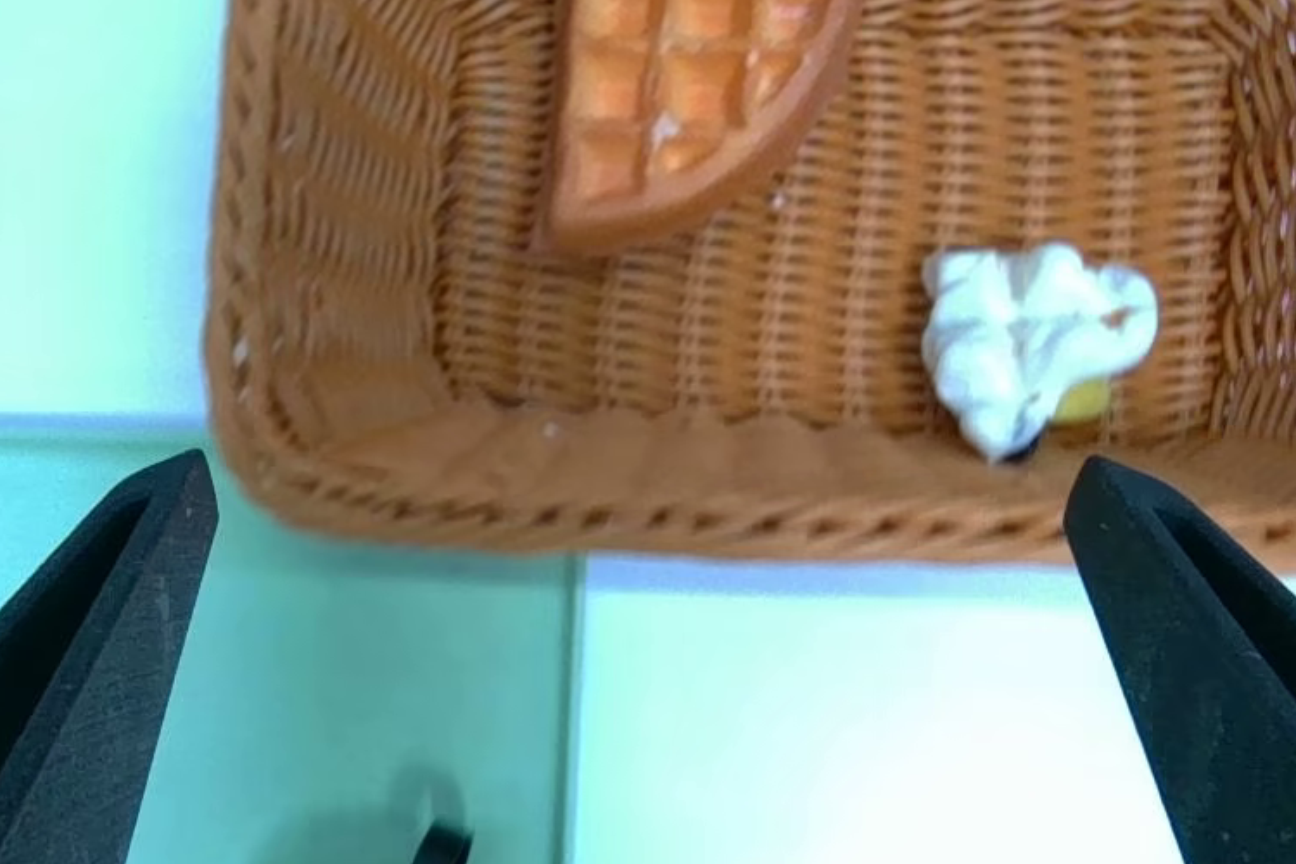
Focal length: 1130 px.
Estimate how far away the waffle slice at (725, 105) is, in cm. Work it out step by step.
Real size ~ 6.7 cm
Edge pixels: (561, 92), (816, 113)
Size in pixels = sqrt((816 - 561)**2 + (113 - 92)**2) = 256 px
Distance = focal length * real size / size in pixels = 1130 * 6.7 / 256 = 29.6 cm
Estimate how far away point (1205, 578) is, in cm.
9.9
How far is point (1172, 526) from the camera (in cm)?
10.4
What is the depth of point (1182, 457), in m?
0.294
